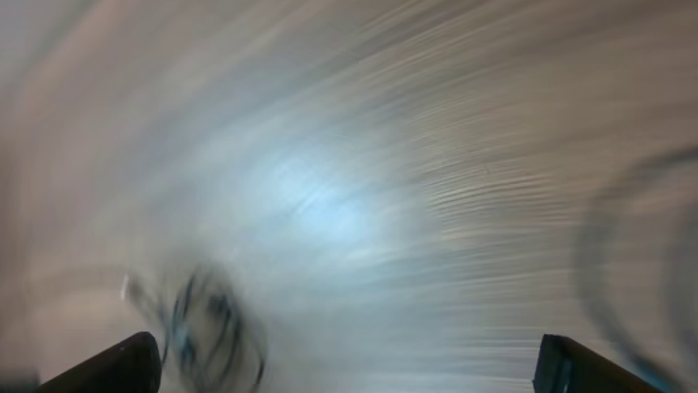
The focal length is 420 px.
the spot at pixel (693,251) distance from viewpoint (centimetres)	21
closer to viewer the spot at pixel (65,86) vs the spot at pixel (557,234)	spot at pixel (557,234)
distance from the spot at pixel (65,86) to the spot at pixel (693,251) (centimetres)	69
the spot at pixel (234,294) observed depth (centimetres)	41
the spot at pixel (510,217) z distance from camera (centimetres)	26
